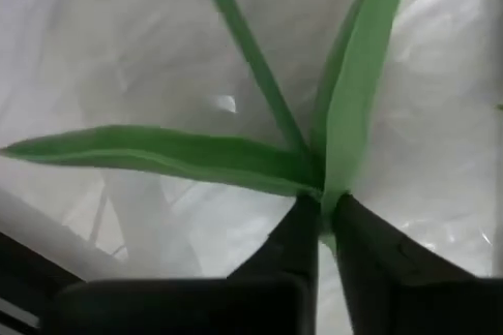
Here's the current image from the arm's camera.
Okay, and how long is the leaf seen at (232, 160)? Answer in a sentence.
I'd put the leaf seen at (232, 160) at 7.5 cm.
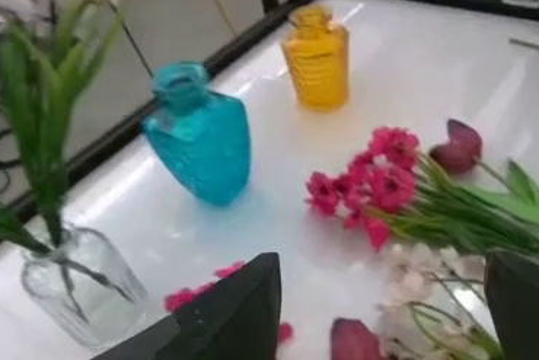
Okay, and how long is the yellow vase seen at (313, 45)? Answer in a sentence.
I'd put the yellow vase seen at (313, 45) at 11.4 cm.
